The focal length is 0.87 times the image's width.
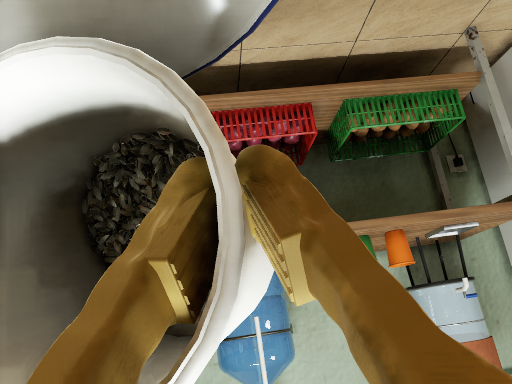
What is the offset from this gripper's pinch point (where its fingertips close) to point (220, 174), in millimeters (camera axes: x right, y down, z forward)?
(-3, -4, -31)

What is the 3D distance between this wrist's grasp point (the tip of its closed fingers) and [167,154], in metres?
0.072

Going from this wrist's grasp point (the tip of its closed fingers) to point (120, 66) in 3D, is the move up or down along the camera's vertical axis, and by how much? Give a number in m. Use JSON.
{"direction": "up", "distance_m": 0.033}

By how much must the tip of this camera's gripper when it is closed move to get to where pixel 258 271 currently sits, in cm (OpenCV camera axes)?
(0.7, 2.7, 1.4)

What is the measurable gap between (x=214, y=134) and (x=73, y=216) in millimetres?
116

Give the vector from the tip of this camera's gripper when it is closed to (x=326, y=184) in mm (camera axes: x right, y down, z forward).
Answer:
(317, -33, 1838)

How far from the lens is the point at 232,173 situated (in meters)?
0.105

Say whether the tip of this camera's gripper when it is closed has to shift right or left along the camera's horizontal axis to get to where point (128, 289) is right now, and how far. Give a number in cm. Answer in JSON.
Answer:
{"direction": "left", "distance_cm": 2.1}

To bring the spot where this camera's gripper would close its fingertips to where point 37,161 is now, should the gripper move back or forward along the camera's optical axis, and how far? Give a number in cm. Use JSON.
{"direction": "forward", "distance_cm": 3.0}

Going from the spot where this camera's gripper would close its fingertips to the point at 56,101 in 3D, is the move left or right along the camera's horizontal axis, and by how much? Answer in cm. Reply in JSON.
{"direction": "left", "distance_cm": 5.9}

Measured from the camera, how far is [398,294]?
7.7 cm

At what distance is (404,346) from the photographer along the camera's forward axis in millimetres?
68

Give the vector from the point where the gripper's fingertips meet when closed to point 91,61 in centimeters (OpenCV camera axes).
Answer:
(-3.9, -3.5, -1.4)

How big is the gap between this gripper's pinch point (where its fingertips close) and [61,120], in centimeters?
7.0

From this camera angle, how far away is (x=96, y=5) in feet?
0.569

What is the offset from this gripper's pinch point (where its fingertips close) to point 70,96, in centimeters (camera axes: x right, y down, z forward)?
(-5.5, -3.1, 1.0)

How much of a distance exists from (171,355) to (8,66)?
114mm

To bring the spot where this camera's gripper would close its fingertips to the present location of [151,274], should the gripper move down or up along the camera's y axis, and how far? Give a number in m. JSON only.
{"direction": "down", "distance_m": 0.019}

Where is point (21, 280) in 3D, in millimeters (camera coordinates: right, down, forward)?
(-87, 33, 166)

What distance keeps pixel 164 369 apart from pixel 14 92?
9.9 cm
